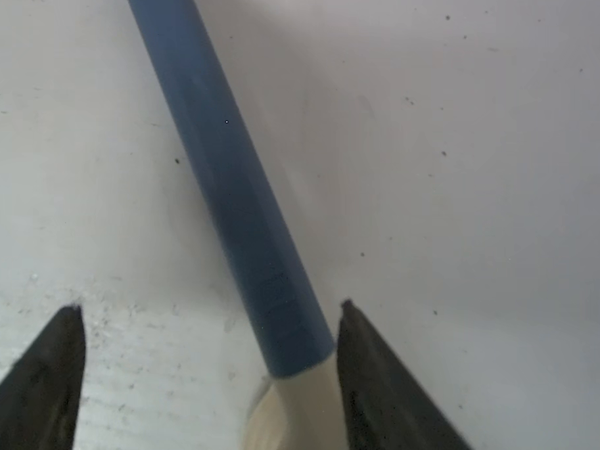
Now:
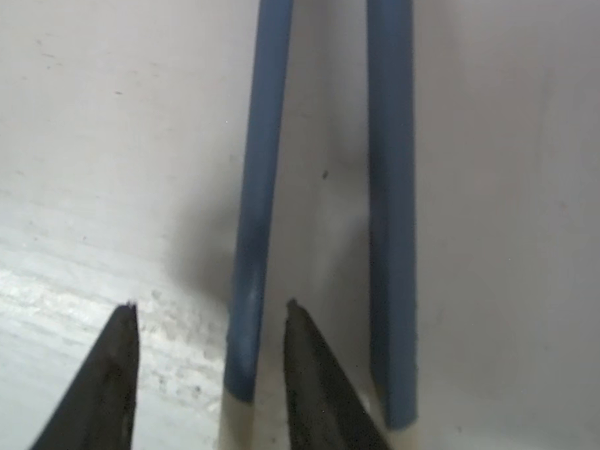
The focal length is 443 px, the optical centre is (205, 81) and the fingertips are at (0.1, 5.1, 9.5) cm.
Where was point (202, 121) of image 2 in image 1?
[76, 132]
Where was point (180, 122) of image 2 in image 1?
[57, 134]
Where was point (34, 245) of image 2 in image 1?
out of view
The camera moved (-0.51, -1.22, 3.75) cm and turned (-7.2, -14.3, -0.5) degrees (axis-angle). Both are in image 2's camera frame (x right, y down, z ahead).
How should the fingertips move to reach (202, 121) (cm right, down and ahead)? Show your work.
In image 1: (76, 132)
Lens distortion: small
Corrected for the turn = (76, 132) rotated by (7.2, 14.3, 0.5) degrees = (190, 74)
Disparity in y = 74 - 121 = -47 px
Pixels from centre = 74 - 81 = -7 px
Depth = (focal length × move down - pixels from centre × move ahead) / disparity = (443 × (-1.22) - (-7) × 3.75) / (-47) = (-540.46 - (-26.25)) / (-47) = -514.21 / (-47) = 10.9 cm
Right of the camera = (x - centre x) × depth / focal length = (202 - 205) × 10.9 / 443 = -0.1 cm
Down from the camera = (y - centre y) × depth / focal length = (121 - 81) × 10.9 / 443 = 1.0 cm
Offset = (right, down, depth) - fingertips = (-0.1, 1.0, 10.9) - (0.1, 5.1, 9.5) = (-0.2, -4.1, 1.4) cm
Is that point where the fingertips would close? no
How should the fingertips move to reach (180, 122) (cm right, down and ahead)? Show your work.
In image 1: (57, 134)
Lens distortion: small
Corrected for the turn = (57, 134) rotated by (7.2, 14.3, 0.5) degrees = (173, 76)
Disparity in y = 76 - 122 = -46 px
Pixels from centre = 76 - 81 = -5 px
Depth = (focal length × move down - pixels from centre × move ahead) / disparity = (443 × (-1.22) - (-5) × 3.75) / (-46) = (-540.46 - (-18.75)) / (-46) = -521.71 / (-46) = 11.3 cm
Right of the camera = (x - centre x) × depth / focal length = (180 - 205) × 11.3 / 443 = -0.6 cm
Down from the camera = (y - centre y) × depth / focal length = (122 - 81) × 11.3 / 443 = 1.0 cm
Offset = (right, down, depth) - fingertips = (-0.6, 1.0, 11.3) - (0.1, 5.1, 9.5) = (-0.7, -4.1, 1.8) cm
Is that point where the fingertips would close? no
